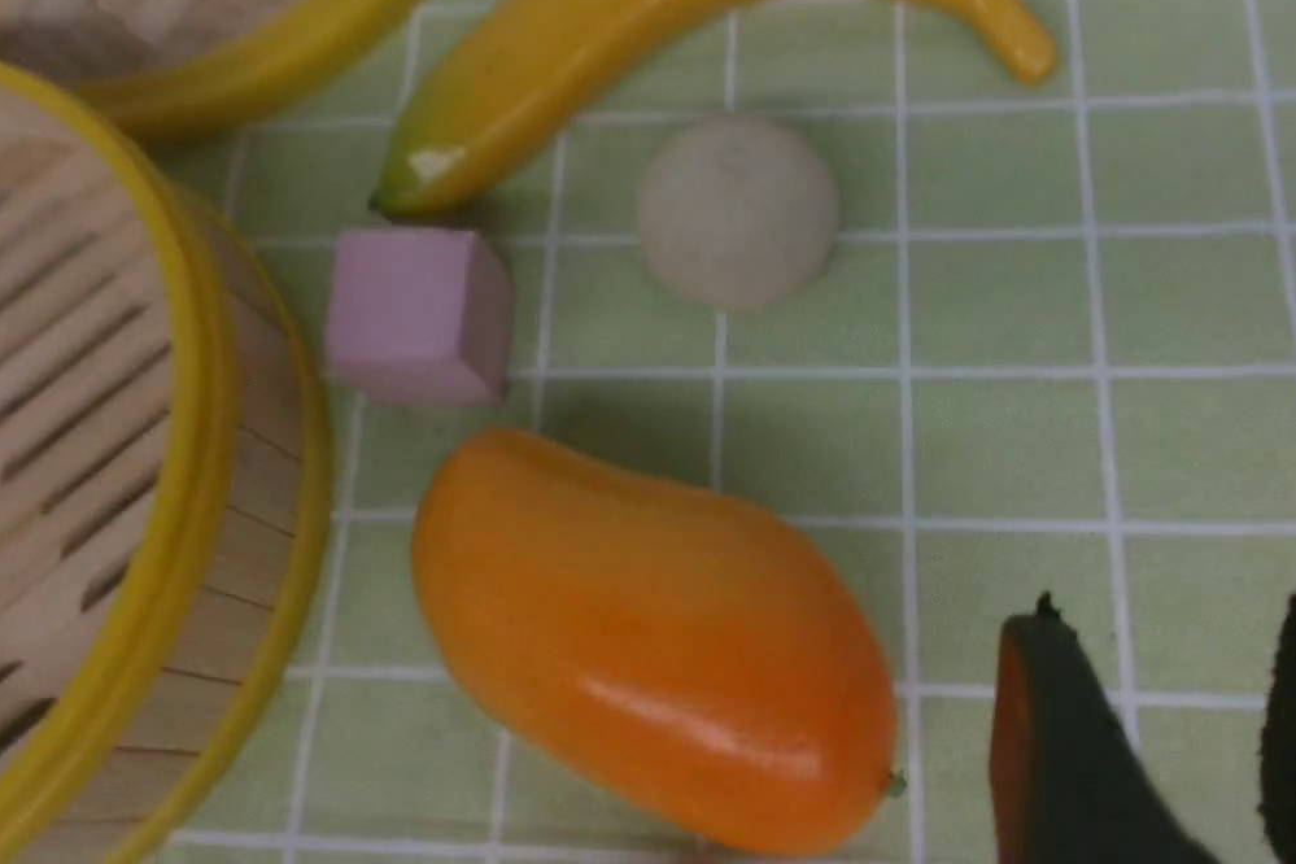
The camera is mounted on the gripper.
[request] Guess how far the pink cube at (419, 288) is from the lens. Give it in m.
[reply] 0.287 m
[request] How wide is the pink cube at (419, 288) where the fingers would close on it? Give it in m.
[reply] 0.047 m
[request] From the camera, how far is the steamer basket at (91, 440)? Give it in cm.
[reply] 29.1 cm
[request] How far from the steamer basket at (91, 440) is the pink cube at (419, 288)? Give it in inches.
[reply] 3.5 in
